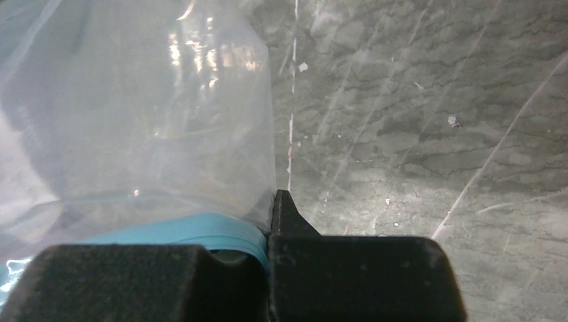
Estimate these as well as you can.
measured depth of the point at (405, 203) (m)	0.201
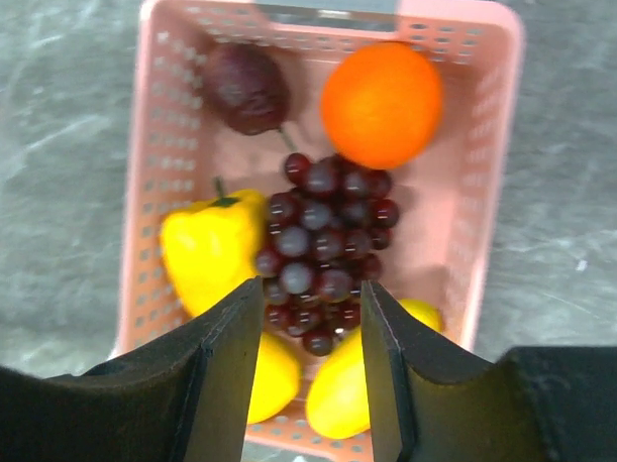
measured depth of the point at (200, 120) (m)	0.325
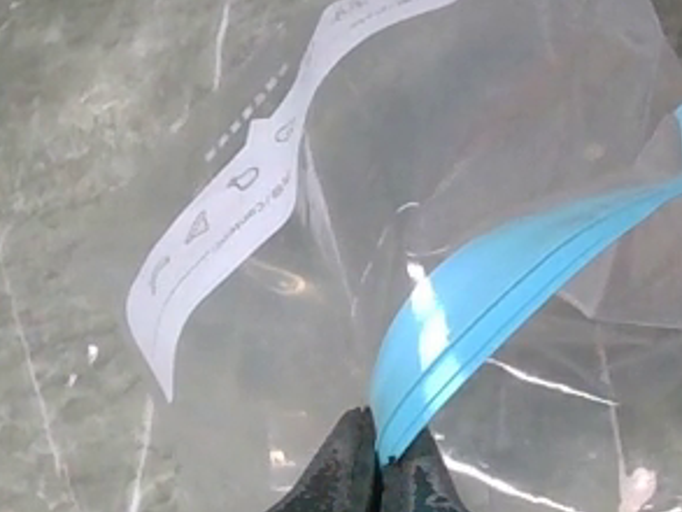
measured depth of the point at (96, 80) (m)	0.410
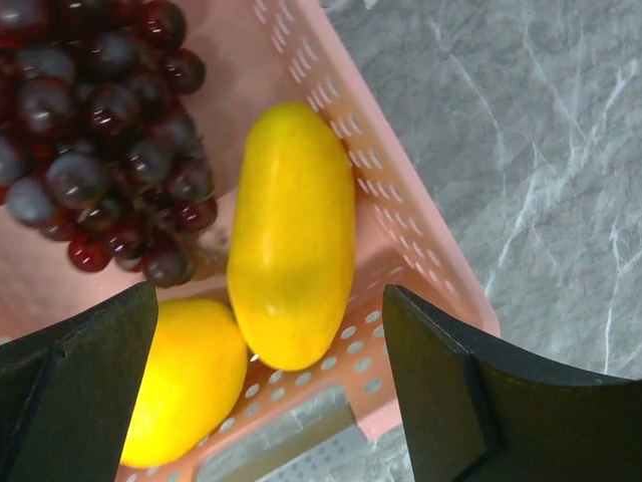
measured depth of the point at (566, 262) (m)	0.256
